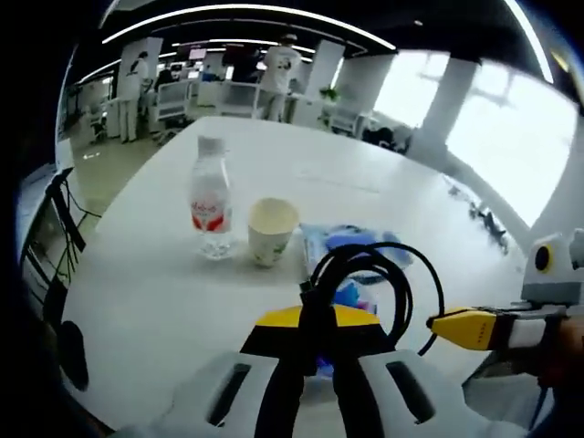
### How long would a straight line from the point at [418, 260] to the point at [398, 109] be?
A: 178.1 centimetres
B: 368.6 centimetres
B: 368.6 centimetres

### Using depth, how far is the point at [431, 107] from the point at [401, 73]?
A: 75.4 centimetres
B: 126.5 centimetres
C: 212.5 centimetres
B: 126.5 centimetres

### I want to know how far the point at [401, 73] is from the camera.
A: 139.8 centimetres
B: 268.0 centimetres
B: 268.0 centimetres

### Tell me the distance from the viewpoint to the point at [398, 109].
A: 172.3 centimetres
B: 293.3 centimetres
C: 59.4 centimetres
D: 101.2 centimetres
B: 293.3 centimetres

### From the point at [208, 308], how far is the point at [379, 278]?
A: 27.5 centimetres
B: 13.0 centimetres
A: 27.5 centimetres

